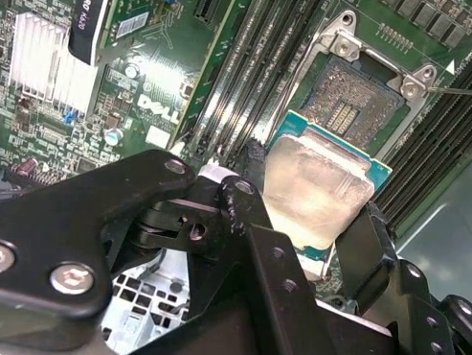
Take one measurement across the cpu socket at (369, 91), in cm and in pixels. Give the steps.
Real size ≈ 7.7 cm
Edges: (306, 53), (415, 119)
Apparent size = √((415 - 306)² + (119 - 53)²) = 127 px
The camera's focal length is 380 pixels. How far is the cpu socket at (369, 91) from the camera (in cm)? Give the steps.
Depth = focal length × real size / apparent size = 380 × 7.7 / 127 = 23.0 cm
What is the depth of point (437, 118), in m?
0.229
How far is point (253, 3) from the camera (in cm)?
19.5
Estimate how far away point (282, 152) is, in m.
0.135
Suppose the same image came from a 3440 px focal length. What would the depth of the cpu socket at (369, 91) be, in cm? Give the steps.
Depth = focal length × real size / apparent size = 3440 × 7.7 / 127 = 208.6 cm
